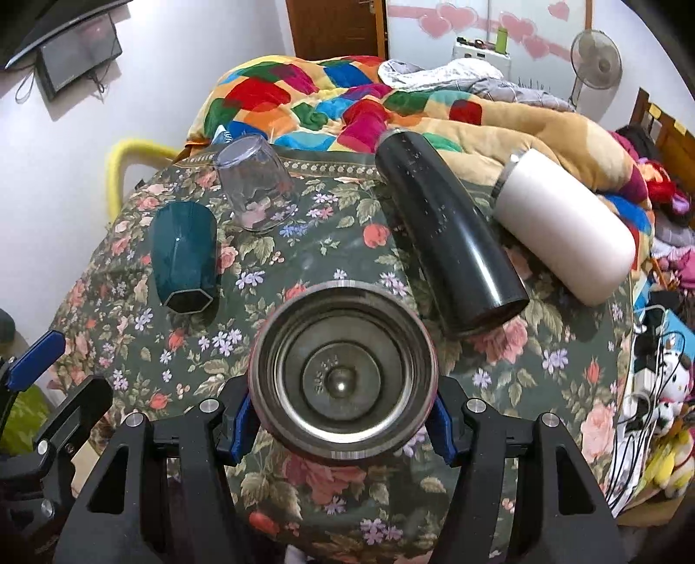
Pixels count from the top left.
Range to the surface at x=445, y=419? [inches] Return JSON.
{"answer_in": 2.8}
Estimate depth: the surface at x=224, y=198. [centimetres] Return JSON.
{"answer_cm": 29.9}
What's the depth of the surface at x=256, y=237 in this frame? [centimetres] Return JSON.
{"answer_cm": 25.3}
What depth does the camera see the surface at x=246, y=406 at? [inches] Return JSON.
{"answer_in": 3.0}
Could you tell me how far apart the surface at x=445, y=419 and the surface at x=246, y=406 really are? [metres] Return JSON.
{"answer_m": 0.062}
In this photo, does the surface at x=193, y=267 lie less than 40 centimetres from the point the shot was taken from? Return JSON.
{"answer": true}
